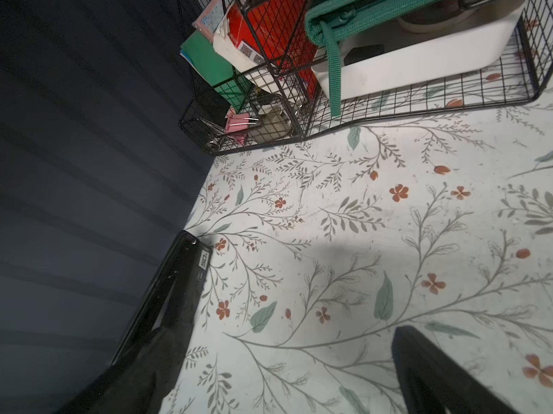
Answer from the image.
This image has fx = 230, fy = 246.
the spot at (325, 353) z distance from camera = 184 millimeters
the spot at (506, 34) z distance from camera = 186 millimeters
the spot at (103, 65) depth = 310 millimeters
